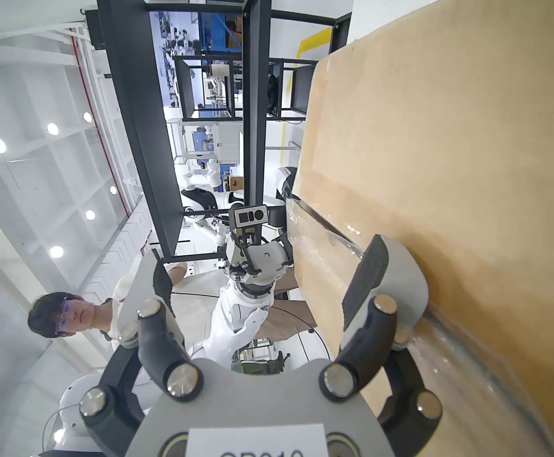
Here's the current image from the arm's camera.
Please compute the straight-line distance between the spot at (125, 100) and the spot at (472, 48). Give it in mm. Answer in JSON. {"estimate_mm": 633}
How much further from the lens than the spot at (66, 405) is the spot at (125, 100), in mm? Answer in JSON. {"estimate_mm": 103}
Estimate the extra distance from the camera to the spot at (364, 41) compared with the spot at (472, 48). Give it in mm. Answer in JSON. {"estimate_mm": 52}
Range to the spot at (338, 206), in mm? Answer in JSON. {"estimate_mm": 149}
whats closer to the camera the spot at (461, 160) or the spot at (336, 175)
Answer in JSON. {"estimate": "spot at (461, 160)"}
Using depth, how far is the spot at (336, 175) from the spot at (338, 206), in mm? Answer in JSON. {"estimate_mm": 23}
